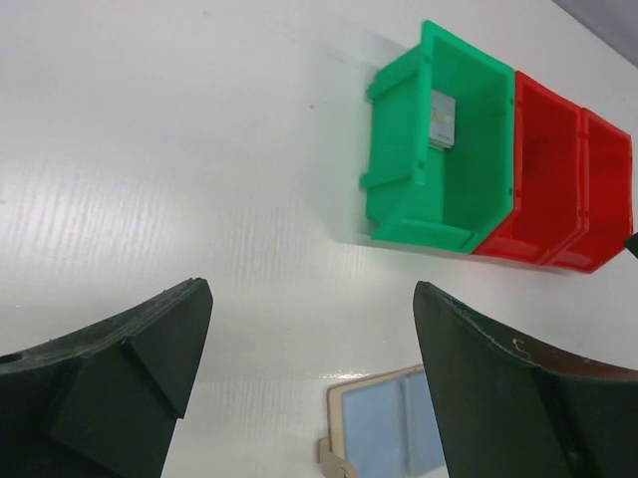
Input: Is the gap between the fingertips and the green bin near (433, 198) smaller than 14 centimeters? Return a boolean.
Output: False
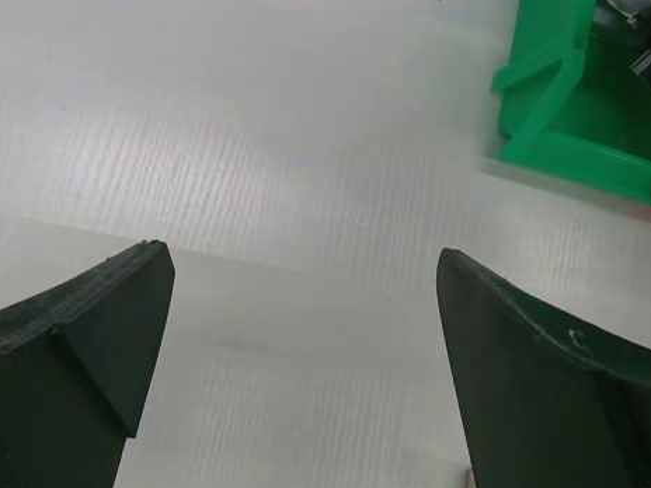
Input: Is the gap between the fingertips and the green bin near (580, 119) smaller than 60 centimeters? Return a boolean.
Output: True
